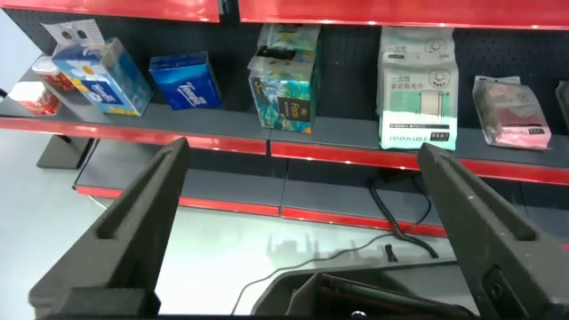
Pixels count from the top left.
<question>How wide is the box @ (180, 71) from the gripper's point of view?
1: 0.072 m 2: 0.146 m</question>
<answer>2</answer>
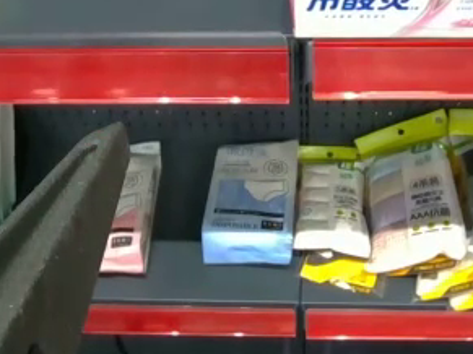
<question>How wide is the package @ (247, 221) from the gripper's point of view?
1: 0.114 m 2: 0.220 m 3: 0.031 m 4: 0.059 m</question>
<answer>1</answer>
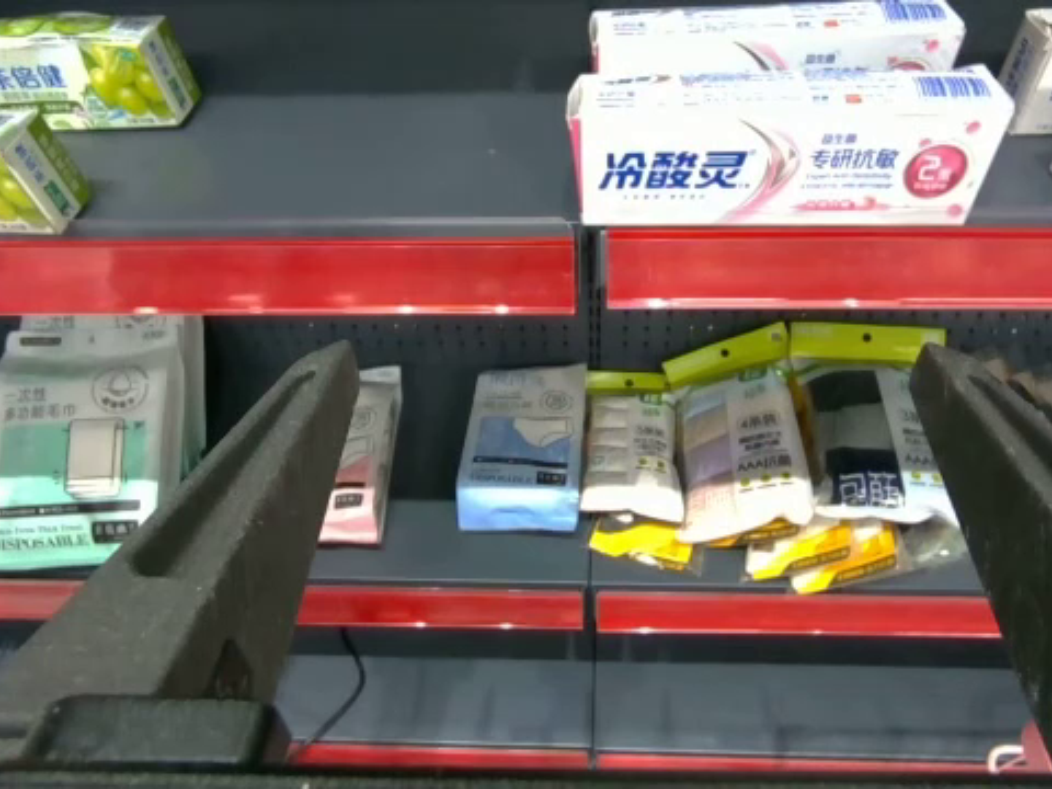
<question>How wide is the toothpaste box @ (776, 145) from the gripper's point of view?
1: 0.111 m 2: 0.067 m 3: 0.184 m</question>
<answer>2</answer>
